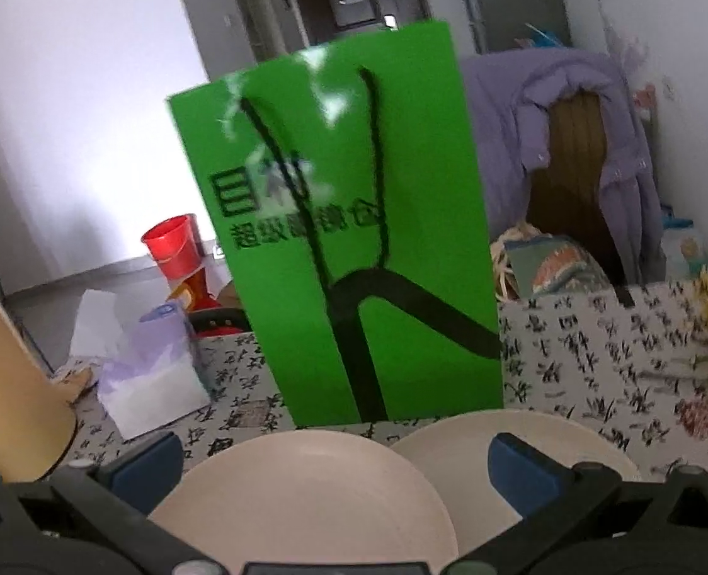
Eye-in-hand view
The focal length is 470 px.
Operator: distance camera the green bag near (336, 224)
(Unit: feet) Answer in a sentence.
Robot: That's 1.0 ft.
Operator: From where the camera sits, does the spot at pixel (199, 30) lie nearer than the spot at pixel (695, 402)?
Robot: no
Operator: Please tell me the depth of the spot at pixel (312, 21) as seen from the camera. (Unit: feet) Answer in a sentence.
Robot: The depth is 14.0 ft.
